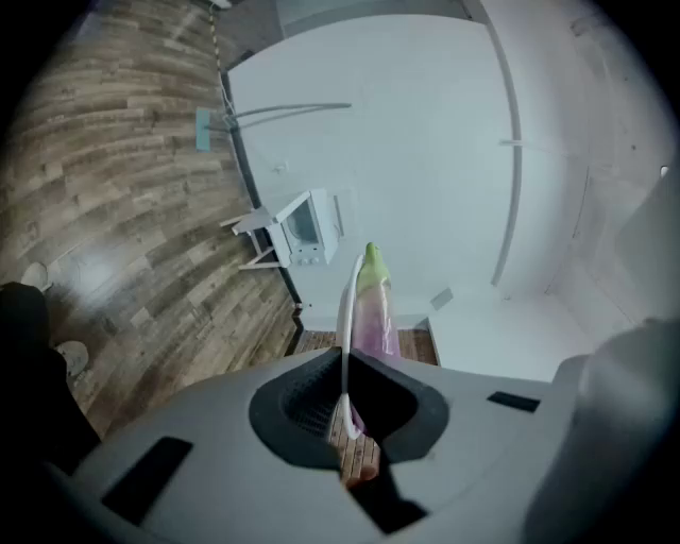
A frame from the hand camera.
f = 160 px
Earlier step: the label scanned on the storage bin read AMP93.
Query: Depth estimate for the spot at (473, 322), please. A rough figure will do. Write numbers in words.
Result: Forty-five inches.
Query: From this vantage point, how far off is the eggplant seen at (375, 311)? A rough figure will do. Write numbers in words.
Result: Four inches.
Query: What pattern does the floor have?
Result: The floor has a wood-plank pattern in mixed brown tones.
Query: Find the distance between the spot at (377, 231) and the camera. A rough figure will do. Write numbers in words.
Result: Forty-five inches.
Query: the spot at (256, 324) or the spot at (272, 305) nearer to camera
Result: The spot at (256, 324).
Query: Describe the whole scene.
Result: A gripper with black fingers holds a purple and green eggplant along with a thin whitish item. Behind it is a mostly white room with a wood-look floor and a small white piece of furniture or equipment by the wall. Part of a person in dark clothing shows at the left edge.
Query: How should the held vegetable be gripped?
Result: Gently but firmly, without bruising its skin.
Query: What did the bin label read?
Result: AMP93
